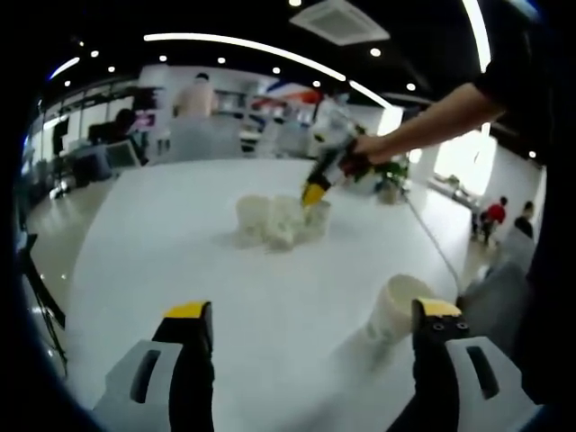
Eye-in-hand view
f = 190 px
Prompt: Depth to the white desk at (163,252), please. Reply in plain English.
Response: Roughly 28.4 centimetres from the viewpoint.

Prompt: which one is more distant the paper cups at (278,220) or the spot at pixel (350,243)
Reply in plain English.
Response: My answer is the spot at pixel (350,243).

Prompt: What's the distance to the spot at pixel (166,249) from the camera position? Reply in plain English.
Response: Roughly 29.4 centimetres.

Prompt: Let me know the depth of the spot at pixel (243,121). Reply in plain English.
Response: Its depth is about 441.3 centimetres.

